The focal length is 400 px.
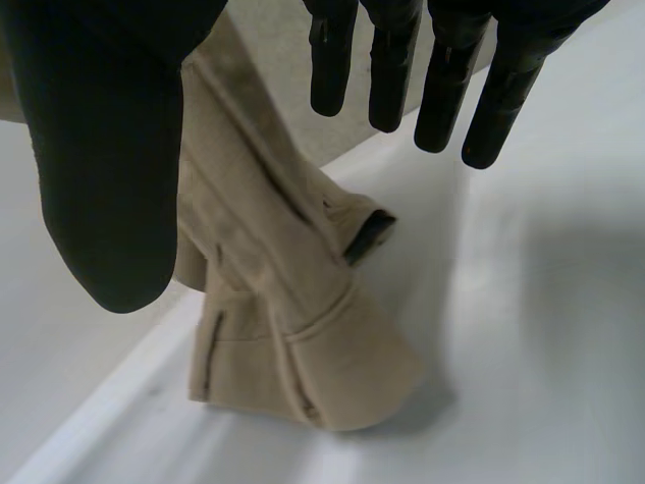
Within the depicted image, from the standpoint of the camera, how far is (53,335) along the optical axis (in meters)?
0.624

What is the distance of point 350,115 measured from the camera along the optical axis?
0.751m

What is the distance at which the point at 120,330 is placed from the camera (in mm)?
680

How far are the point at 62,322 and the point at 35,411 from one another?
0.438 ft

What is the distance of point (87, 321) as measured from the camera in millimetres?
653

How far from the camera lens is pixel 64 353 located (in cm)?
63.1

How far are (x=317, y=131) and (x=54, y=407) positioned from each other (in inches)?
25.60

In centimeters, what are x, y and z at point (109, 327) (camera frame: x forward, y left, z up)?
(67.2, 36.0, -14.5)

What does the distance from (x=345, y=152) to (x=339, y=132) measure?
0.040 metres

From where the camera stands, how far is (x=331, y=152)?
0.811m

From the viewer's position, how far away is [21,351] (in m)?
0.599

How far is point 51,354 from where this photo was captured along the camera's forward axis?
2.037ft

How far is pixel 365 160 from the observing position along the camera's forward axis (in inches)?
24.94

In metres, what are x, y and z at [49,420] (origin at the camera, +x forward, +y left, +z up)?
(0.608, 0.419, -0.274)

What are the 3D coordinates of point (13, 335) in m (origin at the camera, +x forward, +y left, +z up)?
(0.596, 0.465, -0.141)
